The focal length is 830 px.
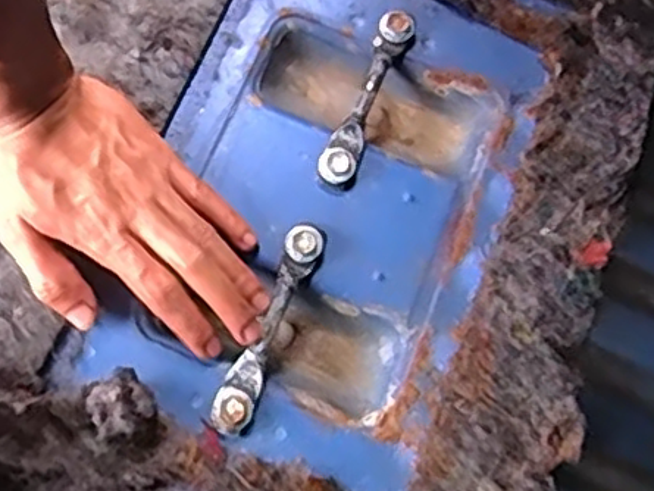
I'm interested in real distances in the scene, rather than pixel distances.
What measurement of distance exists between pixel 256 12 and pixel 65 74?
0.431 ft

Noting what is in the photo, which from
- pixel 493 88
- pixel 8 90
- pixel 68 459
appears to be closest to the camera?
pixel 8 90

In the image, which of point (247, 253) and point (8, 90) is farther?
point (247, 253)

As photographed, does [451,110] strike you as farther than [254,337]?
Yes

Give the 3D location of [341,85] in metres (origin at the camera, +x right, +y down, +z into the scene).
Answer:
(0.010, -0.106, 0.542)

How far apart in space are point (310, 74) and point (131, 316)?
0.194 meters

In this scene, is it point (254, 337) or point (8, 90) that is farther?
point (254, 337)

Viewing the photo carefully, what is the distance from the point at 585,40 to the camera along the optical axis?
20.02 inches

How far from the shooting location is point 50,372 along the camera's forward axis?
0.478 meters

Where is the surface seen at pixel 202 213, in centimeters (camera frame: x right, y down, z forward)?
(-7.2, -1.9, 48.0)

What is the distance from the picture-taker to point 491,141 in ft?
1.693

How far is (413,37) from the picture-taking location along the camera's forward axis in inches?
20.30

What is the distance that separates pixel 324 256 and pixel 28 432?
190 millimetres

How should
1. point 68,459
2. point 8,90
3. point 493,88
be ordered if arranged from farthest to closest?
point 493,88 > point 68,459 > point 8,90

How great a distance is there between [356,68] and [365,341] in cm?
17.3

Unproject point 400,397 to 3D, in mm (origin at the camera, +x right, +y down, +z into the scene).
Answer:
(41, 83, 488)

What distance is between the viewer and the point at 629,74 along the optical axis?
494 mm

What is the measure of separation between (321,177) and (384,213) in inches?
1.73

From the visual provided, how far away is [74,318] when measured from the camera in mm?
472

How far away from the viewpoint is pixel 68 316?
0.471 m

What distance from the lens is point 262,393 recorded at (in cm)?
48.3

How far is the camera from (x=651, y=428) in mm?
484

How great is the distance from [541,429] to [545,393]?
0.019 metres
